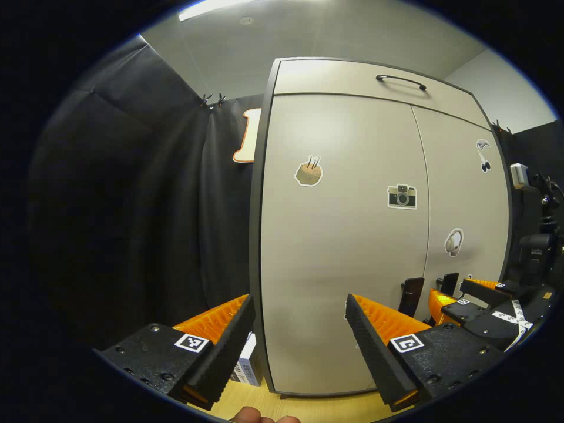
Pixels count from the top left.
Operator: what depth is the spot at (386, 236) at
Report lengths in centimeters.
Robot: ~22.6 centimeters.
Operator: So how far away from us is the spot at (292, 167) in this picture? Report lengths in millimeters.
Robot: ~252 millimeters.
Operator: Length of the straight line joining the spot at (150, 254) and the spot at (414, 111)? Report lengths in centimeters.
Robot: ~78.6 centimeters.
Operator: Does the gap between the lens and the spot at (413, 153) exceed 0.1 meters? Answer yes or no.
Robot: Yes.
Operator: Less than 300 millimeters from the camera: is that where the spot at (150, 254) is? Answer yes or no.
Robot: No.
